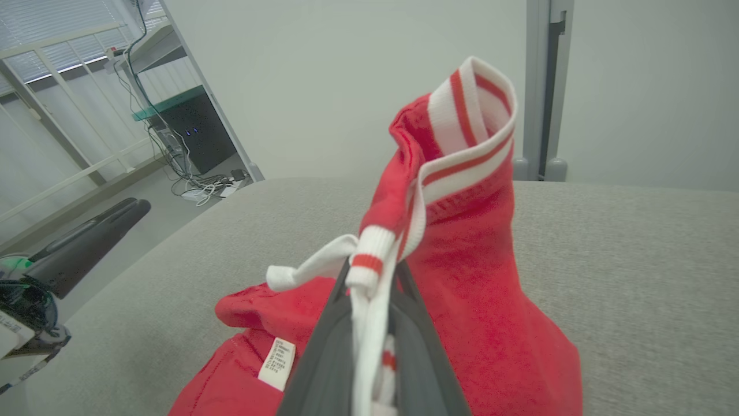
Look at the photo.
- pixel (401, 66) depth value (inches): 25.0
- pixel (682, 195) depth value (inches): 10.7
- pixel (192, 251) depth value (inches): 16.9
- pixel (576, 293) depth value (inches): 8.0
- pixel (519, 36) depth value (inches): 19.6
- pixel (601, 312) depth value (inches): 7.4
